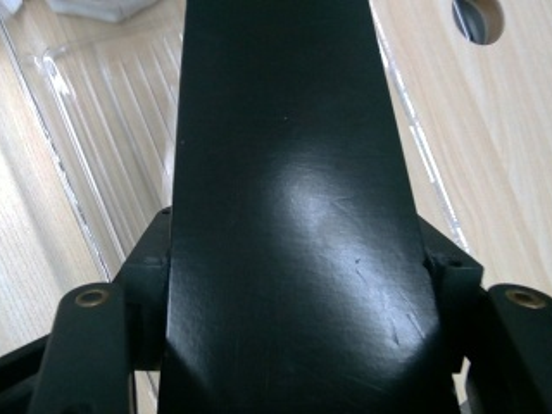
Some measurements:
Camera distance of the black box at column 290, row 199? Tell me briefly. Maybe 7.8 centimeters.
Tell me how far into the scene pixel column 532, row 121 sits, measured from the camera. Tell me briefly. It's roughly 30.8 centimeters from the lens.
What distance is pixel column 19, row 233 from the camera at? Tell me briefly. 19.2 centimeters.
